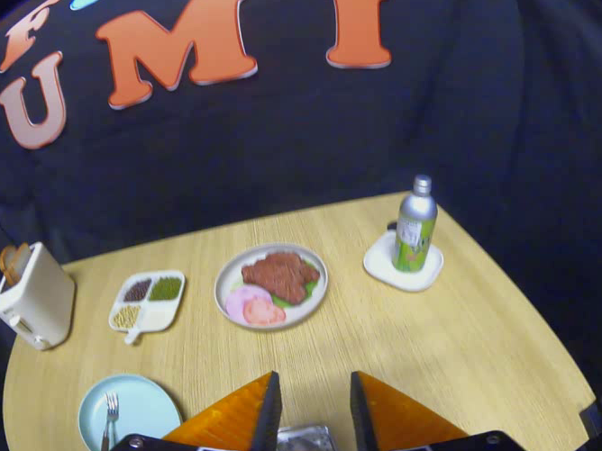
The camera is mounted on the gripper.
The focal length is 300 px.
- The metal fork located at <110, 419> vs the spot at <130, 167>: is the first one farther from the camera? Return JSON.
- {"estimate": false}
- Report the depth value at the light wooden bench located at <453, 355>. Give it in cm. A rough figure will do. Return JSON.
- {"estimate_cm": 36}
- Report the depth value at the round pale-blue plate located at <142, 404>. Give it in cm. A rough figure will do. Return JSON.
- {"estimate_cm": 33}
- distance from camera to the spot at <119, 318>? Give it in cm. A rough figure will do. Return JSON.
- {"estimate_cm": 50}
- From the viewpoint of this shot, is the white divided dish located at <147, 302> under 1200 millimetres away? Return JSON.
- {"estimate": true}
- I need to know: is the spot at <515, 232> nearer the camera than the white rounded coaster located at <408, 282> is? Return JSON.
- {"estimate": false}
